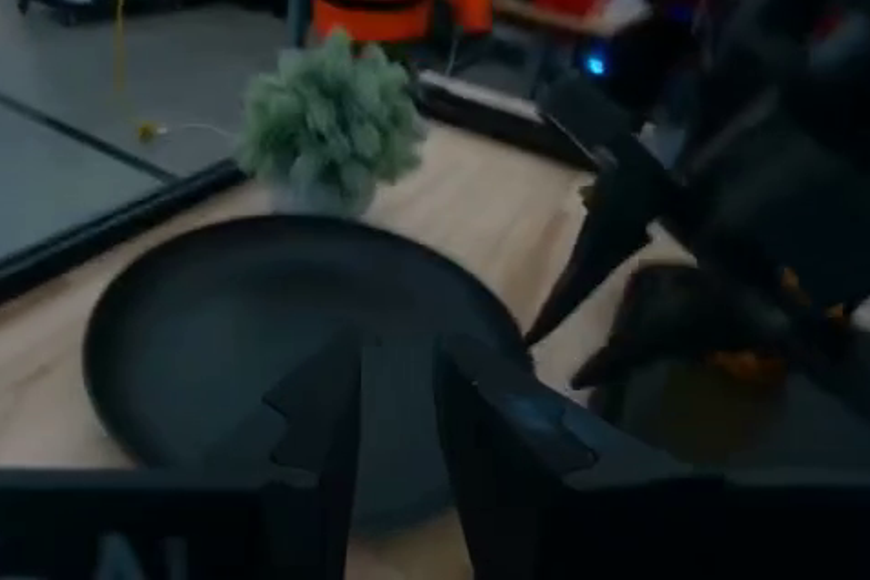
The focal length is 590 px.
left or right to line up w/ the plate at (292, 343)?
Easy: left.
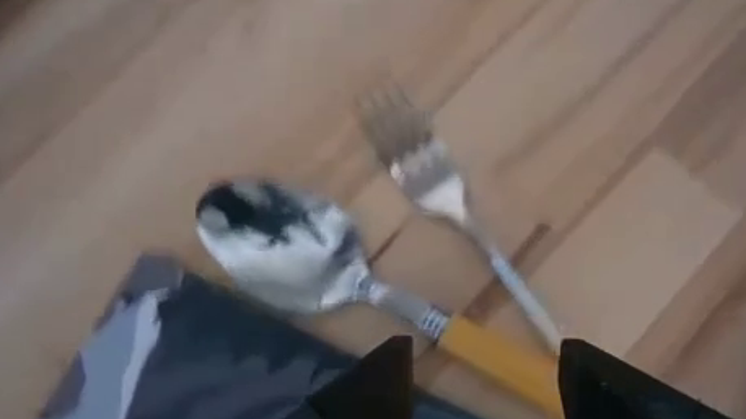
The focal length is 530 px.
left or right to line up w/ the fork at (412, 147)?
Easy: left.
